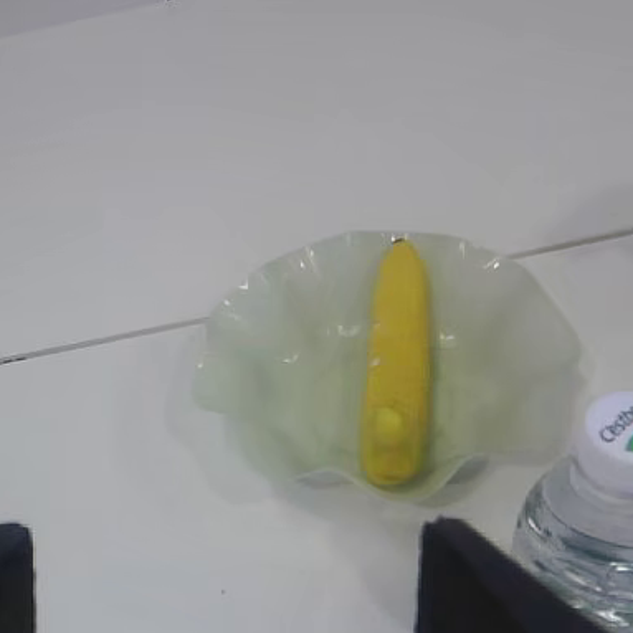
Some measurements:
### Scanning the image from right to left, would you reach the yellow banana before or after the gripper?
before

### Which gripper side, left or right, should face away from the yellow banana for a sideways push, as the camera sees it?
left

